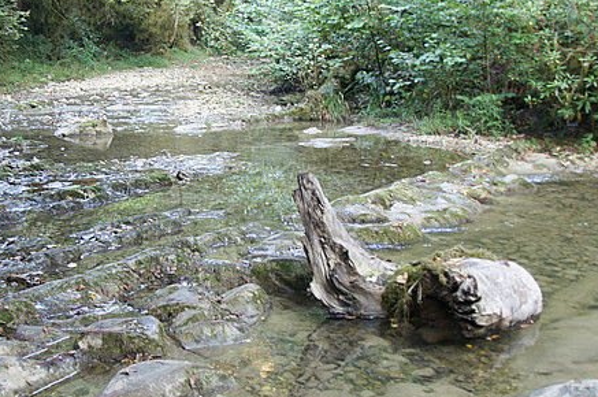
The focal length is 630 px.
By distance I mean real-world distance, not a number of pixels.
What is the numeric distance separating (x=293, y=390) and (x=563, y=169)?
7.48 m

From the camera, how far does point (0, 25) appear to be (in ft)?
56.0

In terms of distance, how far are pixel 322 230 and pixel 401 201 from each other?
2.73 meters

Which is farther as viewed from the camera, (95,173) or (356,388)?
(95,173)

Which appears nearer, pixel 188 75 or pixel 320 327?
pixel 320 327

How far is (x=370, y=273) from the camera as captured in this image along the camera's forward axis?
16.6 ft

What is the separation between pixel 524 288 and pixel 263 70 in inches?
523

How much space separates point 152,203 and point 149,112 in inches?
309

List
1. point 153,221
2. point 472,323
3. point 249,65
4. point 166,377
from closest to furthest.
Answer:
1. point 166,377
2. point 472,323
3. point 153,221
4. point 249,65

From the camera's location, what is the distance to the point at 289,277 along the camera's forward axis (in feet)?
18.0

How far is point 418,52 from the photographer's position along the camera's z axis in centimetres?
1301

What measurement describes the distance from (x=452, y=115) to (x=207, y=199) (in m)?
6.48

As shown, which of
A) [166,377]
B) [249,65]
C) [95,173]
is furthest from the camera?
[249,65]

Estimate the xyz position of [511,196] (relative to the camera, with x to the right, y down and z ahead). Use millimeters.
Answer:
(2656, -35, 8528)

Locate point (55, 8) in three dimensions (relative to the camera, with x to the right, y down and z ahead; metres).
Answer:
(-9.00, -7.04, 22.11)

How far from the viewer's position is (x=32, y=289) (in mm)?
4732

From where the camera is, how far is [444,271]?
4598 mm

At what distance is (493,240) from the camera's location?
6704 millimetres

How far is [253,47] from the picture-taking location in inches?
645

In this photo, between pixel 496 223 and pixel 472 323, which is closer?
pixel 472 323

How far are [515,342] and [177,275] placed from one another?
2.65 metres

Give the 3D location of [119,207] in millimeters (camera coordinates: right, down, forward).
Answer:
(-2089, 104, 7116)

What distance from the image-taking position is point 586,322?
15.8 ft
